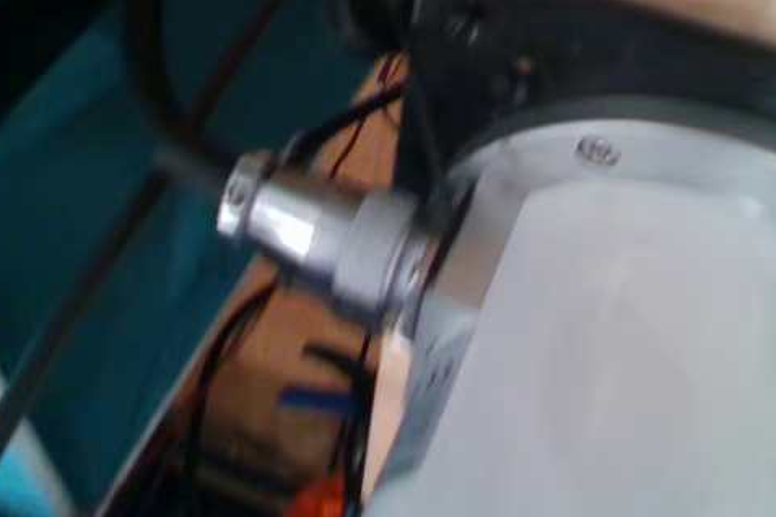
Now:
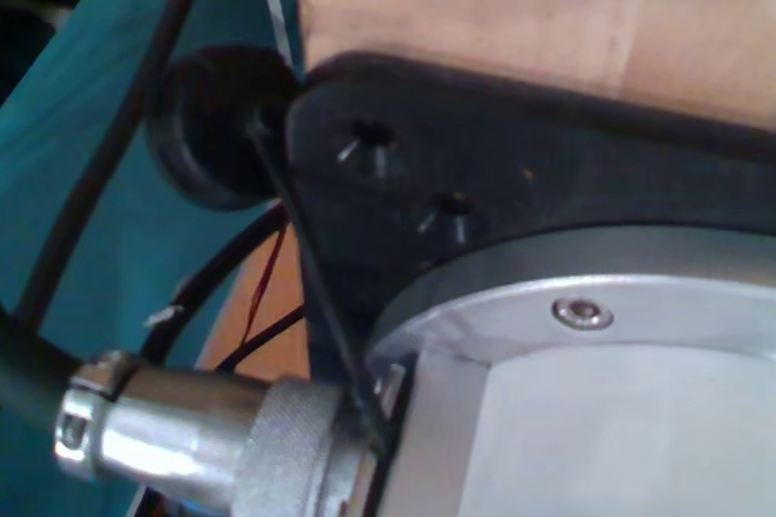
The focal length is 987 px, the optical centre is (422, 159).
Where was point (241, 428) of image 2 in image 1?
[349, 208]
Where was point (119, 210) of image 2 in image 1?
hidden
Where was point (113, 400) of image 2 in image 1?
[263, 182]
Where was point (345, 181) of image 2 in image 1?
[448, 44]
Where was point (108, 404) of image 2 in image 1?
[260, 183]
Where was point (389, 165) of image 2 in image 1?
[480, 35]
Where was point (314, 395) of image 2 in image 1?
[401, 196]
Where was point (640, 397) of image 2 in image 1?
[629, 206]
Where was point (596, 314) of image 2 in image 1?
[608, 152]
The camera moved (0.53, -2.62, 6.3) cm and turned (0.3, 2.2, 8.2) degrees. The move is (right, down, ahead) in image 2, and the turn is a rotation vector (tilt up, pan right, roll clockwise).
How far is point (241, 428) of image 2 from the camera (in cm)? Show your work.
Same point in image 1: (349, 208)
Lens distortion: small
Without the rotation = (349, 208) rotated by (-0.3, -2.2, -8.2) degrees = (319, 226)
Disparity in y = 226 - 428 = -202 px
Pixels from centre = 226 - 159 = 67 px
Depth = (focal length · move down - pixels from centre · move ahead) / disparity = (987 · (-2.62) - 67 · 6.3) / (-202) = (-2585.94 - 422.1) / (-202) = -3008.04 / (-202) = 14.9 cm
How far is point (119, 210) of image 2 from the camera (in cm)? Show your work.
Same point in image 1: hidden, so can't triangulate
Depth ≈ 97.5 cm
